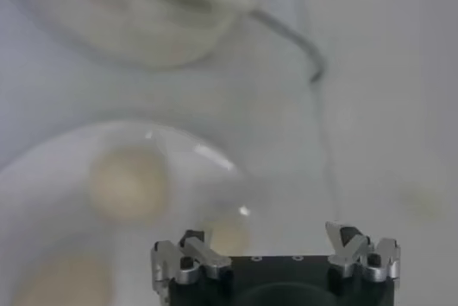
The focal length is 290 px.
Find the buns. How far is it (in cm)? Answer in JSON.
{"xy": [128, 183], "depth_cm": 32.0}
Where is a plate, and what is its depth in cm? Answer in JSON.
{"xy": [30, 174], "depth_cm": 26.6}
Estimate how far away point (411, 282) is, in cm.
40.7
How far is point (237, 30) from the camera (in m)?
0.473
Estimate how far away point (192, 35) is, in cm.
33.8
